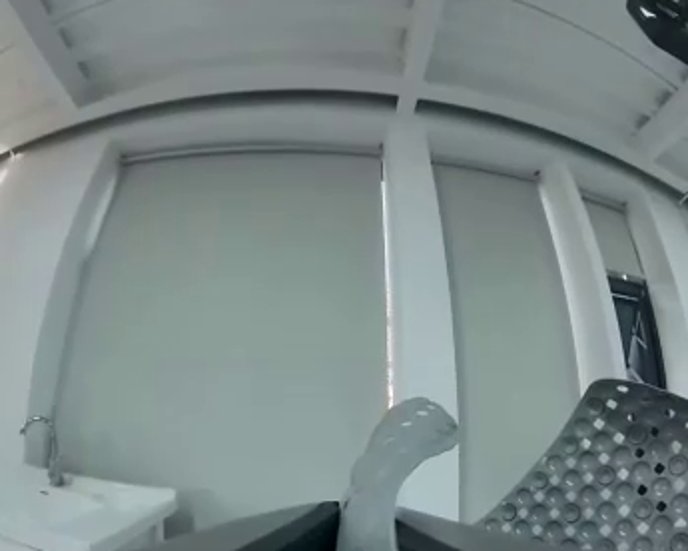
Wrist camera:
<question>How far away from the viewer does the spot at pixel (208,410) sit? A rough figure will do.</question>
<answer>Looks like 104 centimeters.</answer>
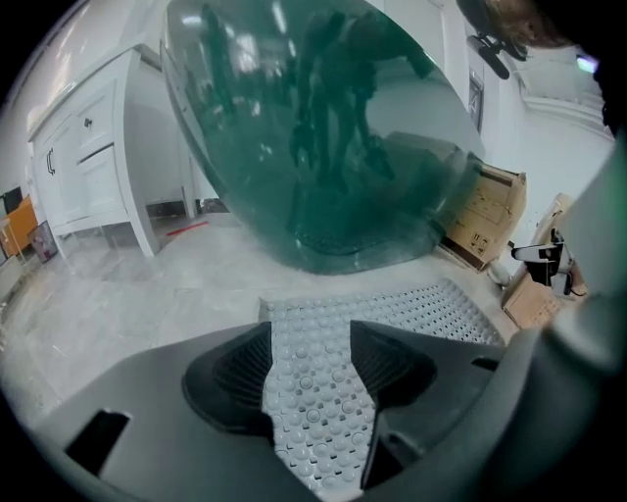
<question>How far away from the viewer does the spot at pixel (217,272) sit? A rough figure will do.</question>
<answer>Looks like 40 centimeters.</answer>
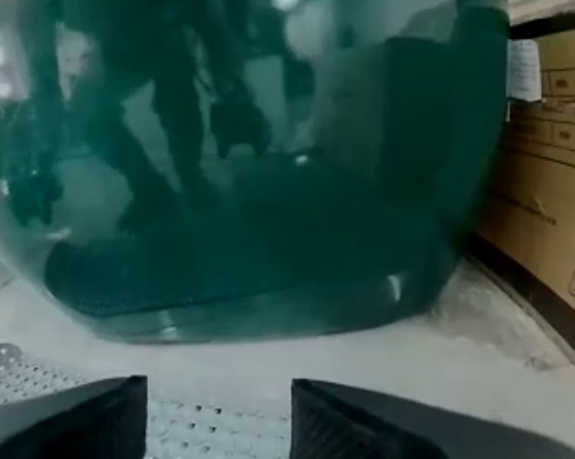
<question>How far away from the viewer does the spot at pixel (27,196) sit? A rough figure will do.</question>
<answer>Looks like 27 centimeters.</answer>
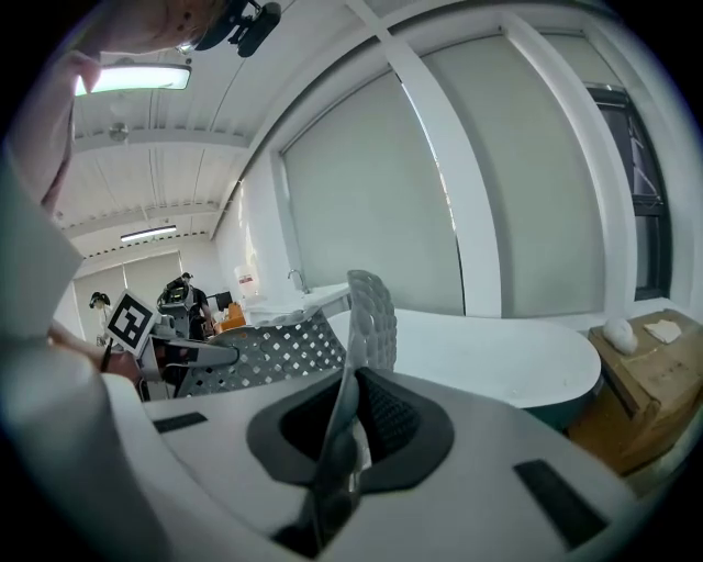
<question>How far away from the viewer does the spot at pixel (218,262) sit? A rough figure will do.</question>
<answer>Looks like 375 centimeters.</answer>
